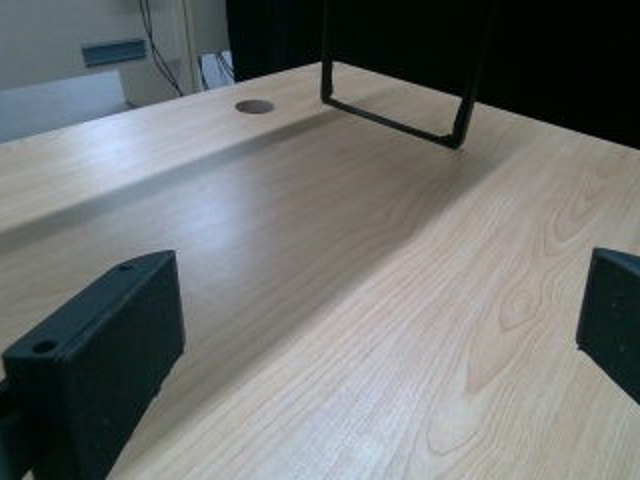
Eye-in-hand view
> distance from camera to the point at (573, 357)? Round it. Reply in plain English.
25 cm or so.
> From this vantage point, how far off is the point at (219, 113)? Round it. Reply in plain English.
Looks like 54 cm.
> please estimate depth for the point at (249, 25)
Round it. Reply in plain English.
Its depth is about 150 cm.
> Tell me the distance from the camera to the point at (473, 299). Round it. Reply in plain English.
The point at (473, 299) sits about 29 cm away.
